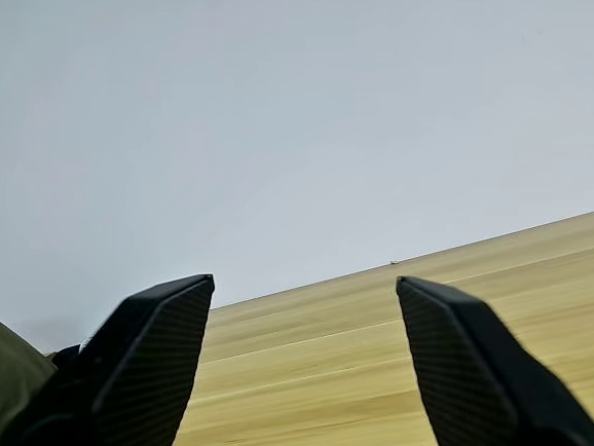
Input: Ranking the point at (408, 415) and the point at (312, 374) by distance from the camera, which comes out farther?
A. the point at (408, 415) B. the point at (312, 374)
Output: B. the point at (312, 374)
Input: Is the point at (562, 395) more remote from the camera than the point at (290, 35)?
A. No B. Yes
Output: A. No
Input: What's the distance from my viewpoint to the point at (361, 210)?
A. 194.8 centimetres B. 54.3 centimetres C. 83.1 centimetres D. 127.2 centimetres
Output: C. 83.1 centimetres
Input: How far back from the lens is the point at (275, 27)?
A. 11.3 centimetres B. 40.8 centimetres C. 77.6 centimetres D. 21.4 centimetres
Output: C. 77.6 centimetres
